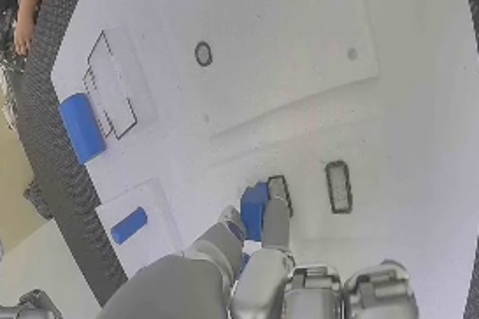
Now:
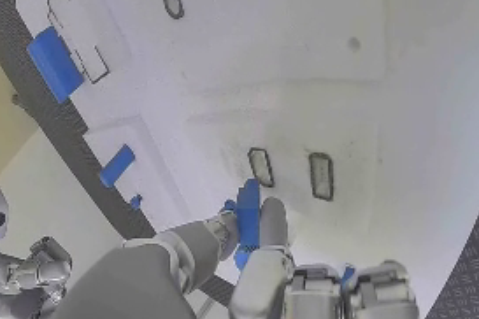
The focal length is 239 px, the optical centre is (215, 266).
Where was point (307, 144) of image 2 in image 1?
[323, 156]
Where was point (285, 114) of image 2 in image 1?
[300, 134]
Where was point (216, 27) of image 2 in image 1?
[240, 65]
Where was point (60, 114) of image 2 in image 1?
[74, 193]
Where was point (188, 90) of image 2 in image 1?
[210, 133]
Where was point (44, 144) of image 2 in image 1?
[50, 240]
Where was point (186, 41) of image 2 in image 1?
[212, 83]
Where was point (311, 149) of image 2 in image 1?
[327, 160]
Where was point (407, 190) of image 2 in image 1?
[416, 175]
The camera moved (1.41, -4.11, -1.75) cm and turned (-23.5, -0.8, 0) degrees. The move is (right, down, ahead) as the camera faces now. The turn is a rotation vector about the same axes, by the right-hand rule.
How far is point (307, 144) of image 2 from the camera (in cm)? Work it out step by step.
Match in image 1: (323, 156)
Lens distortion: too large to triangulate
Depth ≈ 10.3 cm
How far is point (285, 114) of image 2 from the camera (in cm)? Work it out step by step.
Match in image 1: (300, 134)
Lens distortion: too large to triangulate
Depth ≈ 10.1 cm
